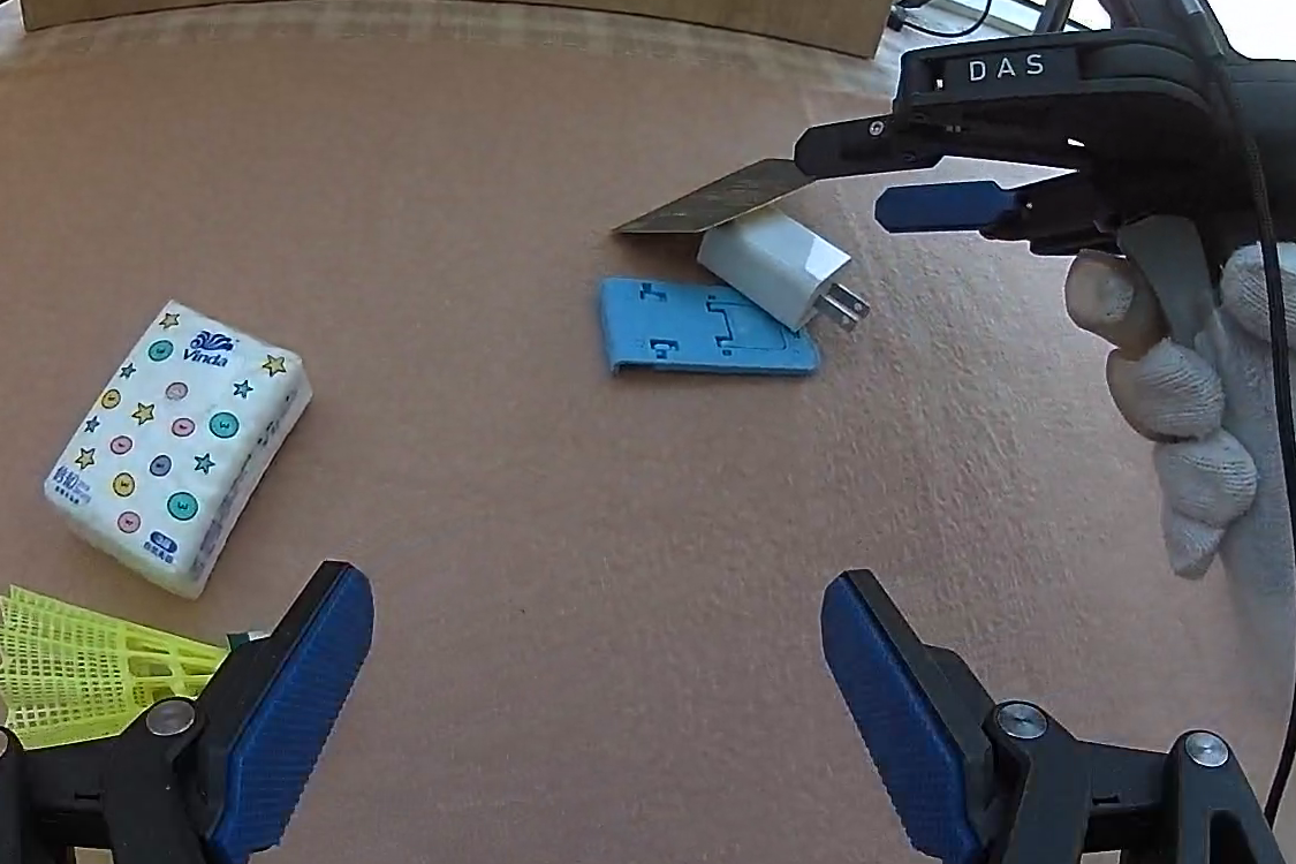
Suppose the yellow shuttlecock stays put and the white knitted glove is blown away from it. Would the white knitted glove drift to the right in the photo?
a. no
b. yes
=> b.
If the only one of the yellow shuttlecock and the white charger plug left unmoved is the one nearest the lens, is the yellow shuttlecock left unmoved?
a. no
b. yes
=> b.
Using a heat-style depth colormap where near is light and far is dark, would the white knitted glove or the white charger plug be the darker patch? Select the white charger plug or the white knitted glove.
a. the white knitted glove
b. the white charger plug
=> b.
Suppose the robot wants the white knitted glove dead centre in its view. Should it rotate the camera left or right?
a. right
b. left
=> a.
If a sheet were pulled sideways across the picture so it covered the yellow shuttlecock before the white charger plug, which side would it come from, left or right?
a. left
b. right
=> a.
